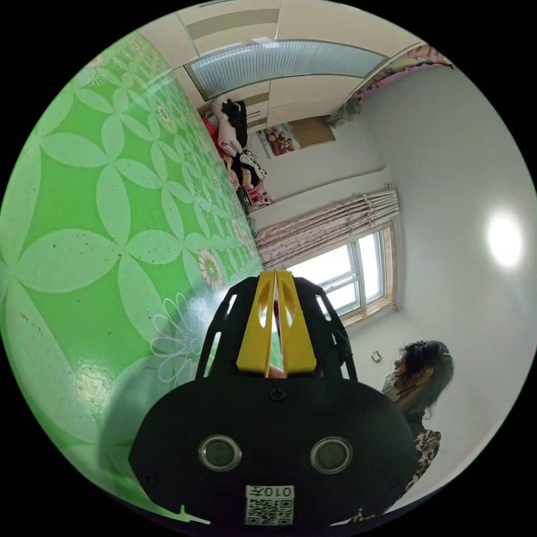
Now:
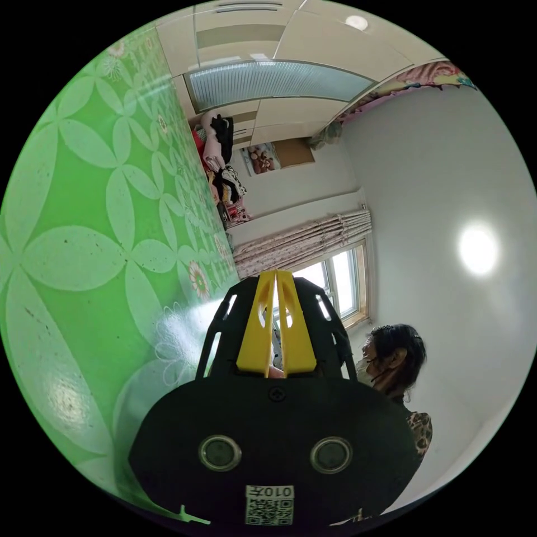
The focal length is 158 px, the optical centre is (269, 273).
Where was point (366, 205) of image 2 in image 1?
[393, 185]
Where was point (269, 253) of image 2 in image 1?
[293, 236]
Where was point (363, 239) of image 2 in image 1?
[390, 220]
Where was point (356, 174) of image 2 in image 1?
[380, 153]
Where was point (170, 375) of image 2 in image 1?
[167, 371]
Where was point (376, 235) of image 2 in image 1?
[403, 217]
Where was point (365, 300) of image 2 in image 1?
[392, 286]
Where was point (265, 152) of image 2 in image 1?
[283, 133]
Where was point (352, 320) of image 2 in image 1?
[378, 306]
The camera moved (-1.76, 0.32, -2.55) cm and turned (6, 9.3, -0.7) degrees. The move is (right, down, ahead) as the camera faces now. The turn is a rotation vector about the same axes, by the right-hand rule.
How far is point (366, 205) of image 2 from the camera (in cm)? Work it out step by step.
In image 1: (393, 185)
Lens distortion: too large to triangulate
Depth by eye ≈ 238.0 cm
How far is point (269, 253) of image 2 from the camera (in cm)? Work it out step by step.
In image 1: (293, 236)
Lens distortion: small
With the camera's turn undone = (293, 236) rotated by (-6, -9.3, 0.7) degrees = (267, 254)
Shift in x = 267 - 269 = -2 px, too small to triangulate
Depth by eye ≈ 214.2 cm
